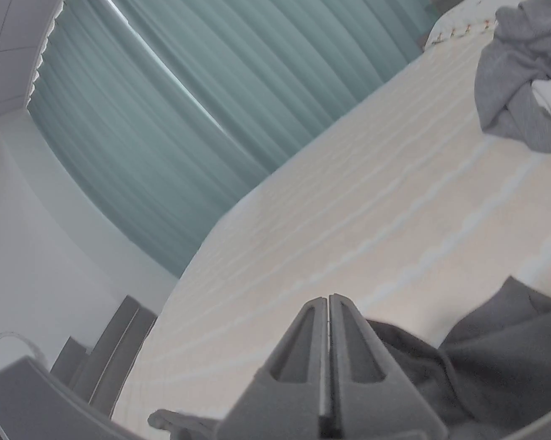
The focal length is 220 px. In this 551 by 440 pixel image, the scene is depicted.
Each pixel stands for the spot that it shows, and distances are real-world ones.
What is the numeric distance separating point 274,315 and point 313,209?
0.764ft

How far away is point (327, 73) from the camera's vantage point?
3.562 feet

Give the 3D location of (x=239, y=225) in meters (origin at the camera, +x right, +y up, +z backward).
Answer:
(-0.143, -0.021, -0.883)

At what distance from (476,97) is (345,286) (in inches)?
12.09

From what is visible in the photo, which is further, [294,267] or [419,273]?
[294,267]

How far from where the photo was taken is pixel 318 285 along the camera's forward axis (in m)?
0.29

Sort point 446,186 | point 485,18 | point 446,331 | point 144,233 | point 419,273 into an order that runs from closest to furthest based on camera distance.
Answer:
point 446,331
point 419,273
point 446,186
point 485,18
point 144,233

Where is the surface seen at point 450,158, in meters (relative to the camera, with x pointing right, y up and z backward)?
(0.235, 0.078, -0.224)

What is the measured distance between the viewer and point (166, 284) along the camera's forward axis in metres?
2.31

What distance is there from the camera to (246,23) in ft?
3.23

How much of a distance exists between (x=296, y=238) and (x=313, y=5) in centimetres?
133.0

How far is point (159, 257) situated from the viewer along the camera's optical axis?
2.26 meters

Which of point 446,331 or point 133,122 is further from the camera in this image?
point 133,122

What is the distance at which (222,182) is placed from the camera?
1621 mm

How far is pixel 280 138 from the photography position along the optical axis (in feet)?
4.48

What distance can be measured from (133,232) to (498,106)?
2.65 metres

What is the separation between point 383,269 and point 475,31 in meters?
0.88

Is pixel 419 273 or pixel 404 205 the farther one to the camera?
pixel 404 205

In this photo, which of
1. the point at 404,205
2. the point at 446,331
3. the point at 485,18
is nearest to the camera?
the point at 446,331

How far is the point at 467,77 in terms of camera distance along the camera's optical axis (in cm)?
28.9

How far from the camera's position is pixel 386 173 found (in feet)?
1.09

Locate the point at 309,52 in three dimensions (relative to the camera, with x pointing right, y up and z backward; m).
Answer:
(0.159, 0.972, -1.035)

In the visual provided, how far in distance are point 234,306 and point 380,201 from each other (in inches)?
13.22
